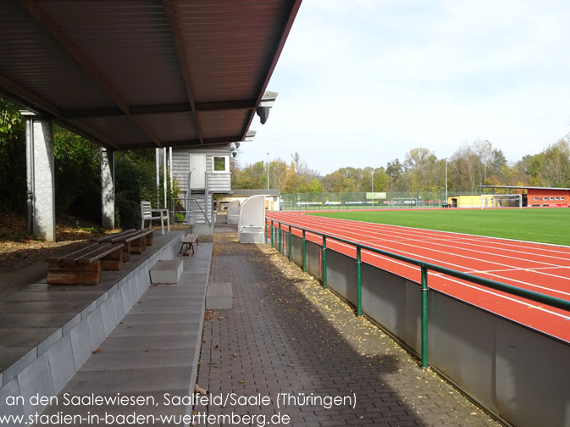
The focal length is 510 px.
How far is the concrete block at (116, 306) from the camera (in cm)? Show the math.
Endpoints: (114, 293), (119, 322)
Physical size ≈ 35.2 cm
Size in pixels = √((119 − 114)² + (322 − 293)²) = 29 px
Depth = focal length × physical size ÷ size in pixels = 510 × 35.2 ÷ 29 = 619.0 cm
